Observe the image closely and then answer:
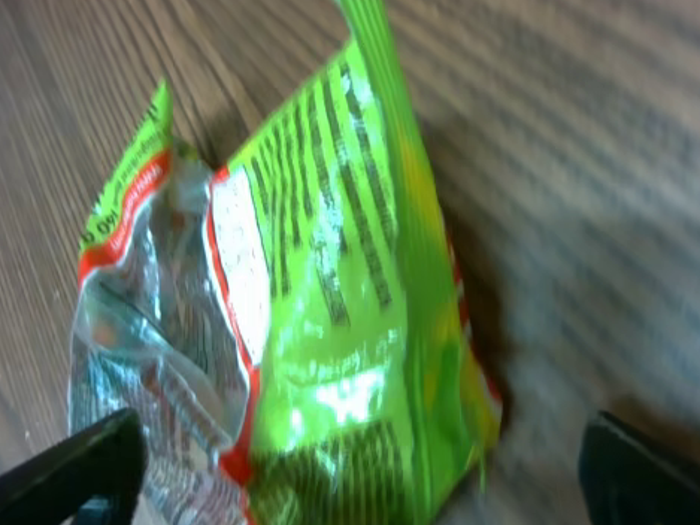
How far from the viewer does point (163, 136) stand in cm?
14.5

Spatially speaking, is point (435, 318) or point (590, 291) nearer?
point (435, 318)

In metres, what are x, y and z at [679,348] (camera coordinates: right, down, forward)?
(0.076, 0.020, 0.109)

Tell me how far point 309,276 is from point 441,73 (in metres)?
0.081

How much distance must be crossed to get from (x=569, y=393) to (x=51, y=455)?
109 millimetres

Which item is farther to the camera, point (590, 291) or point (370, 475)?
point (590, 291)

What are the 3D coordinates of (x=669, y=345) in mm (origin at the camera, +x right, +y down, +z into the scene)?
(74, 19, 110)

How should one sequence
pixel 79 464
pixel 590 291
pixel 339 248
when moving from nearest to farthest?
pixel 79 464, pixel 339 248, pixel 590 291

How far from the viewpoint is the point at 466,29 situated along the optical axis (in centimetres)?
14.2

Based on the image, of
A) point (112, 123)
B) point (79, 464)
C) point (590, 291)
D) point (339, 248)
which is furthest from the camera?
point (112, 123)

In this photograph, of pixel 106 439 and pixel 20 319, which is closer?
pixel 106 439

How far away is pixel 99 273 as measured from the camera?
148 mm

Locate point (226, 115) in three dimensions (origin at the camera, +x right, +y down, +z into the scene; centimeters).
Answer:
(-4.6, -5.4, 17.9)

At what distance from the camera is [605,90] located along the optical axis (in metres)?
0.123

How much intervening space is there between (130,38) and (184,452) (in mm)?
176

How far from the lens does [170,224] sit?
0.145 m

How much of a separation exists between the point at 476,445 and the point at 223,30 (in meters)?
0.170

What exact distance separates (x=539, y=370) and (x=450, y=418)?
0.036 metres

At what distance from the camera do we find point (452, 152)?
0.139 m

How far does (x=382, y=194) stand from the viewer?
0.091 metres

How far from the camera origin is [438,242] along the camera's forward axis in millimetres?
96

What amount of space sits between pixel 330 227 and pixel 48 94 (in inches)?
8.09

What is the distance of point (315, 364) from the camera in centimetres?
10.1
